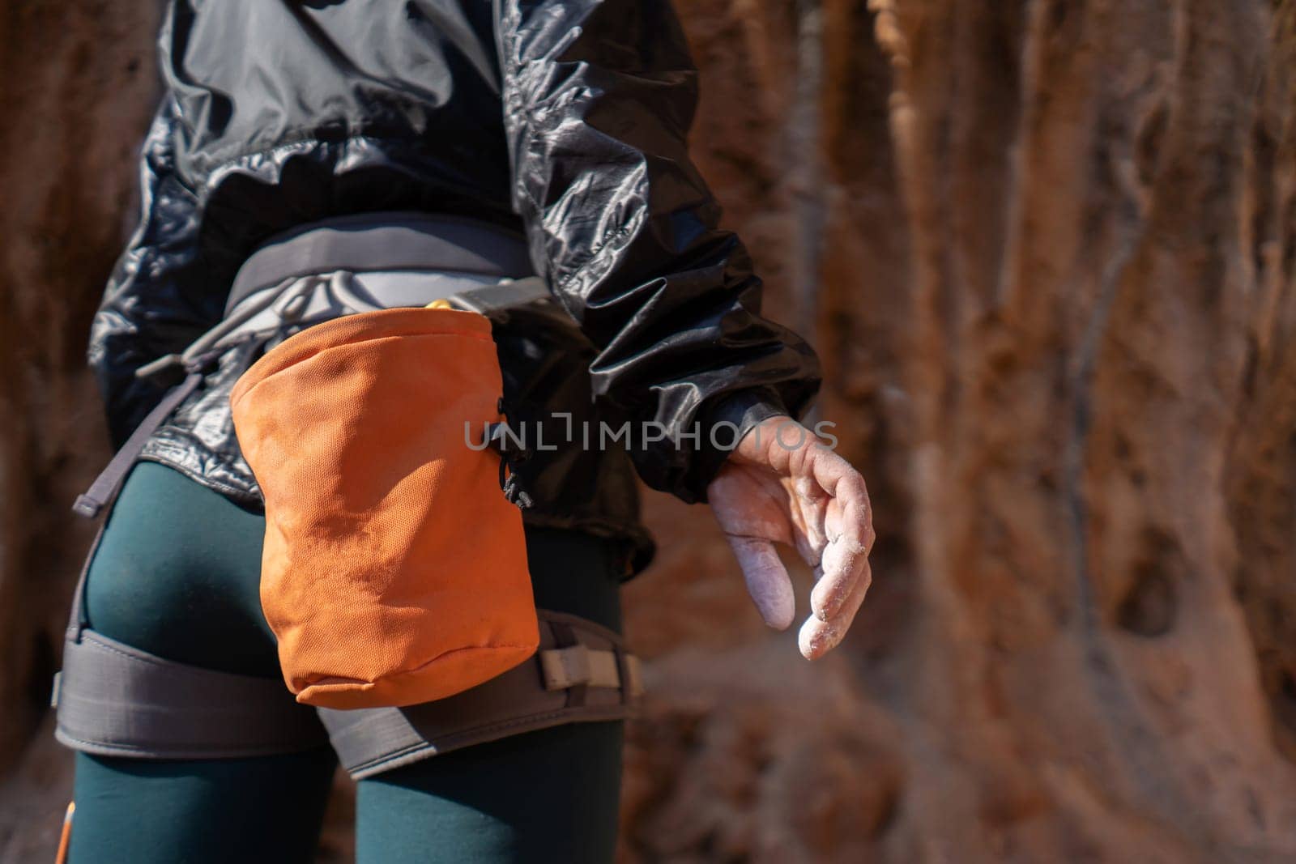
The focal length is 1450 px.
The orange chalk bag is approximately 11.9 centimeters in width.
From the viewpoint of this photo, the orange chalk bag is 71.9 centimeters away.
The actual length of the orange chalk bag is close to 19.5 centimeters.
